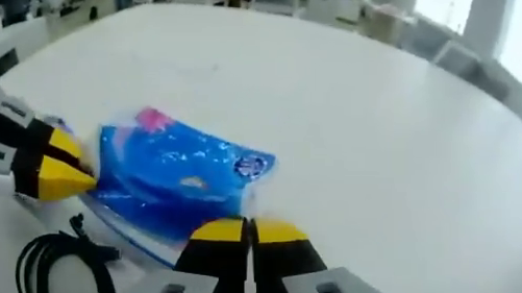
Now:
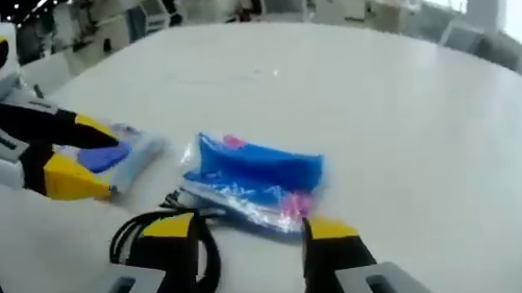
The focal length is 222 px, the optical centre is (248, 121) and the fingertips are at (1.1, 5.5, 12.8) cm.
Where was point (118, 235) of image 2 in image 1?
[24, 253]
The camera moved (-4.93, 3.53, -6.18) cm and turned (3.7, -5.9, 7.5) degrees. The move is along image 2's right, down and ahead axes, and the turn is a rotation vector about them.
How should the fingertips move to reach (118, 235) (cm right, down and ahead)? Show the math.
In image 1: (24, 253)
Lens distortion: too large to triangulate
Depth ≈ 17.2 cm
Right of the camera ≈ -13.0 cm
Down from the camera ≈ 11.4 cm
From the fingertips = (right, down, depth) − fingertips = (-13.0, 11.4, 17.2) − (1.1, 5.5, 12.8) = (-14.1, 5.9, 4.4) cm
If I closed now, would that point be between the fingertips? no
